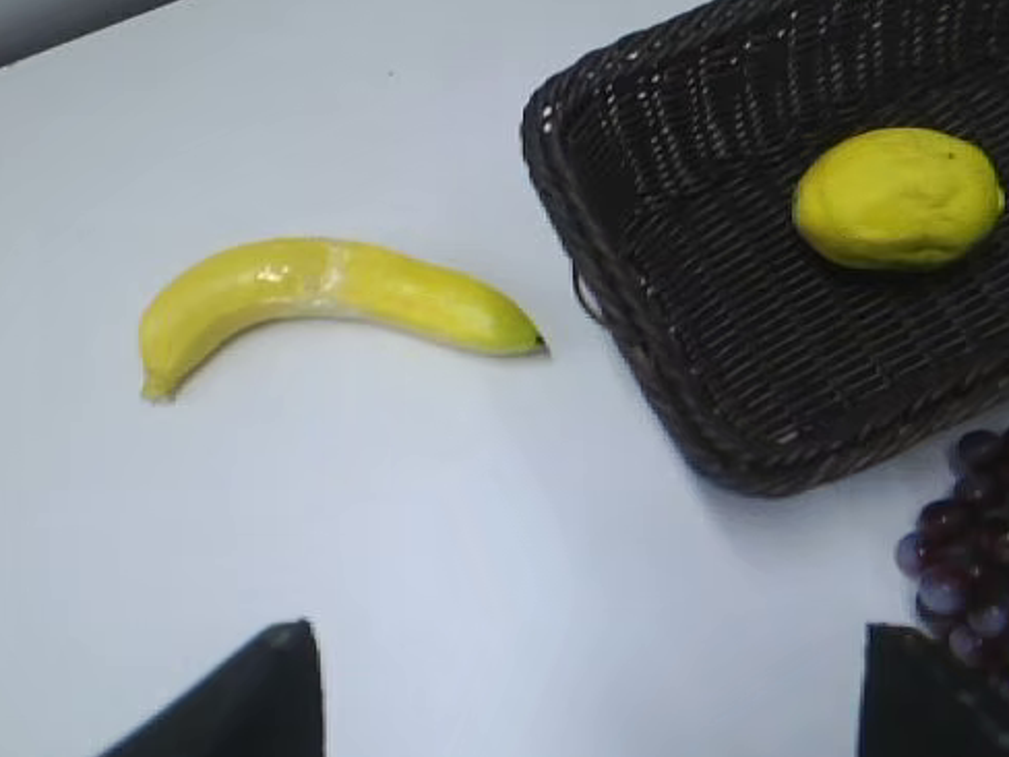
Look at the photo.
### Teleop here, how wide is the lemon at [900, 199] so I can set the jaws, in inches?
2.4 in wide.

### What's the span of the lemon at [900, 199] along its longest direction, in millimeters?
Roughly 88 mm.

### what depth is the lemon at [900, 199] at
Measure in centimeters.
Looks like 43.2 cm.

